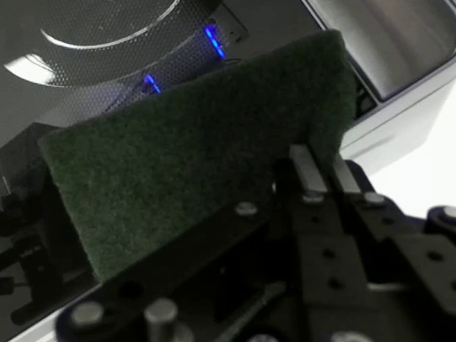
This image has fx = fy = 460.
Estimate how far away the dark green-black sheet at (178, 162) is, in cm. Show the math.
Actual span ≈ 11.6 cm
Endpoints: (66, 212), (356, 83)
Span in pixels = √((356 - 66)² + (212 - 83)²) = 317 px
Distance = focal length × actual span / span in pixels = 460 × 11.6 / 317 = 16.8 cm
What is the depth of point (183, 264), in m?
0.10
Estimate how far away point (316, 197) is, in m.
0.13
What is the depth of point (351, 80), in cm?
16.3
